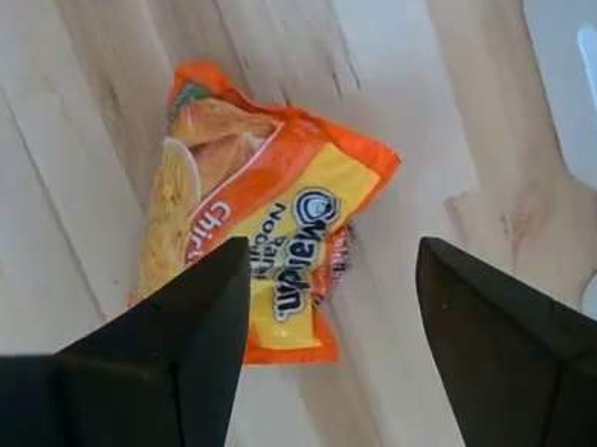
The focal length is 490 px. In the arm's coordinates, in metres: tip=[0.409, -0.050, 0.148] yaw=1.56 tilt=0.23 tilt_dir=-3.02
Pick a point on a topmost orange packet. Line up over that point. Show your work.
Topmost orange packet: at (269, 174)
Going straight down, the gripper lands at: (321, 185)
Error right in the image ≈ -0.024 m
Error up in the image ≈ 0.006 m
Image right, in the arm's axes = (cos(yaw), sin(yaw)) = (cos(1.56), sin(1.56)) = (0.011, 1.000)
Image up, in the arm's axes = (-sin(yaw), cos(yaw)) = (-1.000, 0.011)
Move = error right · image right + error up · image up = -0.024 · (0.011, 1.000) + 0.006 · (-1.000, 0.011) = (-0.006, -0.024) m
New position = tip + move = (0.409, -0.050) + (-0.006, -0.024) = (0.403, -0.074) m
Length of the move = √((-0.006)² + (-0.024)²) = 0.025 m
Lined up already (within 0.02 m)? 0.025 ≥ 0.02, so no
